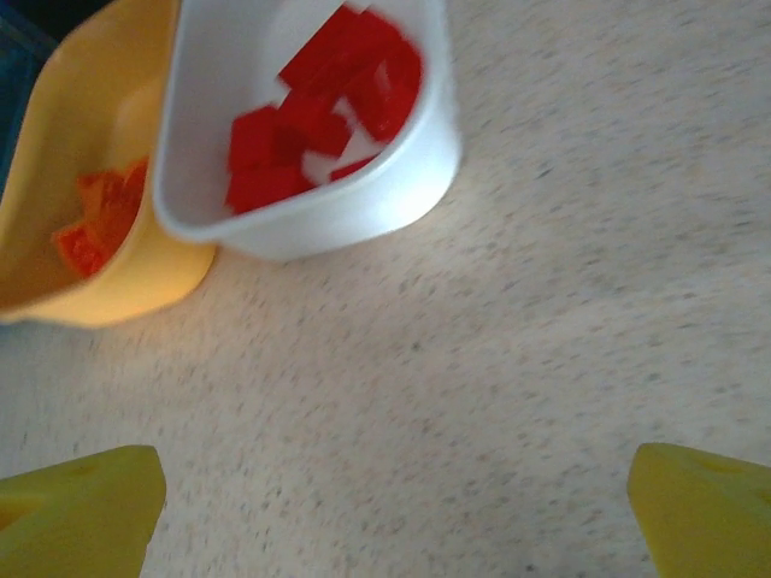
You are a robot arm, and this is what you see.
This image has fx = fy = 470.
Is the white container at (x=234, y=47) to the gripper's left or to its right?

left

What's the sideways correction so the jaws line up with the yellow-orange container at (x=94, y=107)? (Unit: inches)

10.0 in left

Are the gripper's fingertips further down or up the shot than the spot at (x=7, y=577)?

up

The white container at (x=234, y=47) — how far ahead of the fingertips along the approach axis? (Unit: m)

0.300 m

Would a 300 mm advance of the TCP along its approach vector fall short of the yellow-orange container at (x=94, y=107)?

yep

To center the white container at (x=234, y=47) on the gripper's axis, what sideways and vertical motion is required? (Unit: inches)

4.3 in left / 3.2 in up

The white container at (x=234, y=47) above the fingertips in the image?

yep

